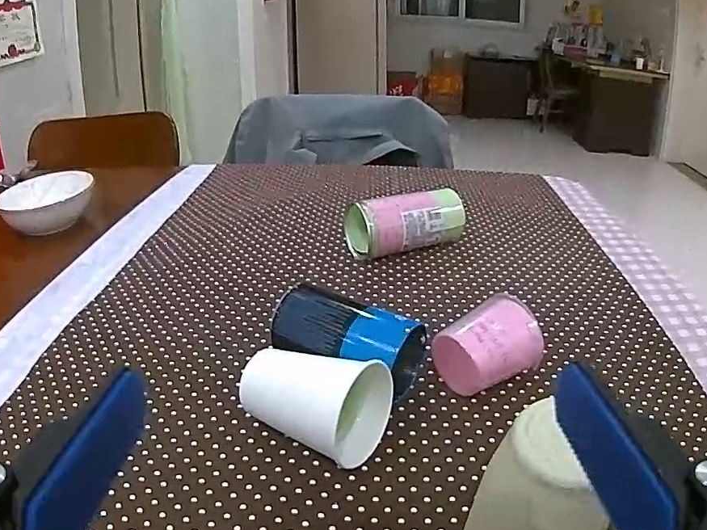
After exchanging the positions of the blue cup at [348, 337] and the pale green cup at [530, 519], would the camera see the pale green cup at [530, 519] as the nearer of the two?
No
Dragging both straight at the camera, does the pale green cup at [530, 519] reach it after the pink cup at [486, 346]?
No
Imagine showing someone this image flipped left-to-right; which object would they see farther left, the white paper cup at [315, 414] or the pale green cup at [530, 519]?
The pale green cup
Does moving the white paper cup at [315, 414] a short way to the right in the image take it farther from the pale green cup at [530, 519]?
No
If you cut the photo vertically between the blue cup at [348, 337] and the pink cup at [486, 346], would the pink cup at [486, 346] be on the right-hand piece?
Yes
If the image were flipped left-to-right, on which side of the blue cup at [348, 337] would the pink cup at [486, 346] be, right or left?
Left
